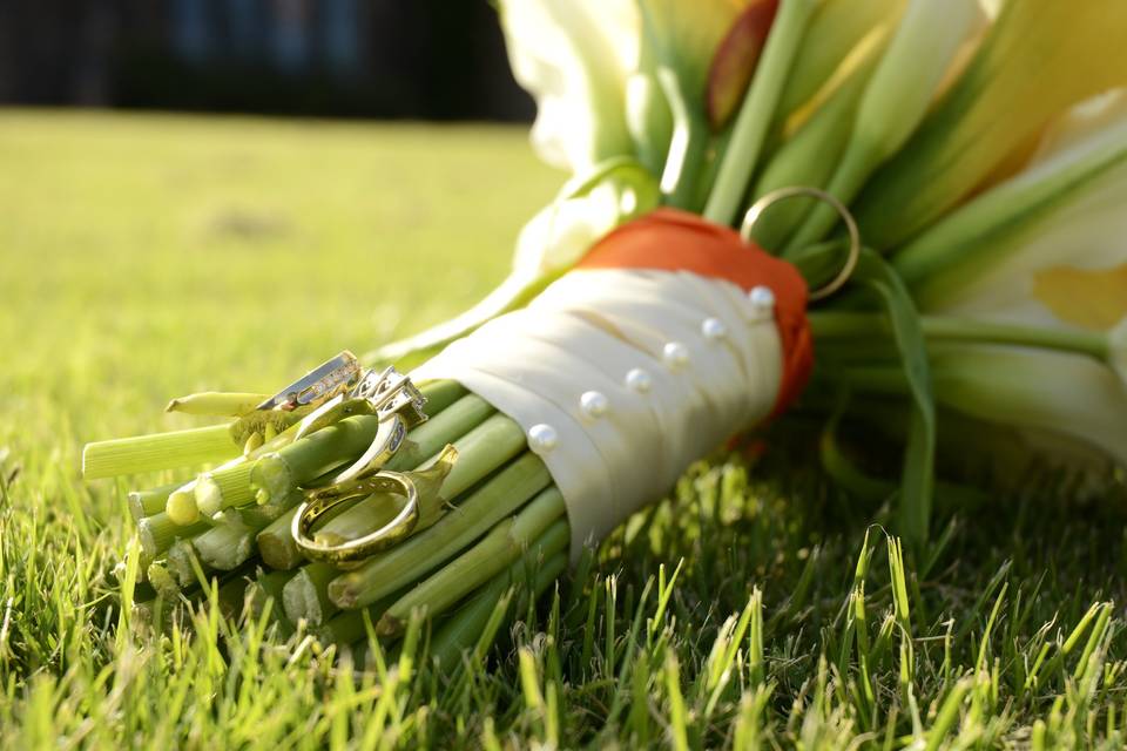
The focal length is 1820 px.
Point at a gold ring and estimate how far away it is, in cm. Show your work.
Position in the image: (368, 540)
Opposite edges: (294, 539), (418, 498)
Size in pixels = sqrt((418 - 294)**2 + (539 - 498)**2) = 131 px
Actual size ~ 2.1 cm
Depth = focal length * actual size / size in pixels = 1820 * 2.1 / 131 = 29.2 cm
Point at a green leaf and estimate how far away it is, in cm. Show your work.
Position in the image: (917, 391)
Opposite edges: (875, 252), (926, 539)
Size in pixels = sqrt((926 - 875)**2 + (539 - 252)**2) = 291 px
Actual size ~ 5.7 cm
Depth = focal length * actual size / size in pixels = 1820 * 5.7 / 291 = 35.6 cm
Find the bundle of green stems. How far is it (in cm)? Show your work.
Position in the image: (379, 589)
Opposite edges: (87, 473), (566, 529)
Size in pixels = sqrt((566 - 87)**2 + (529 - 473)**2) = 482 px
Actual size ~ 7.9 cm
Depth = focal length * actual size / size in pixels = 1820 * 7.9 / 482 = 29.8 cm
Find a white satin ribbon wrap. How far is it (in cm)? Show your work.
Position in the image: (602, 360)
Opposite edges: (416, 381), (782, 360)
Size in pixels = sqrt((782 - 416)**2 + (381 - 360)**2) = 367 px
Actual size ~ 6.8 cm
Depth = focal length * actual size / size in pixels = 1820 * 6.8 / 367 = 33.7 cm
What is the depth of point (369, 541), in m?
0.284
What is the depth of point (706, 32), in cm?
39.1
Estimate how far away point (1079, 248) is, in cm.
37.4
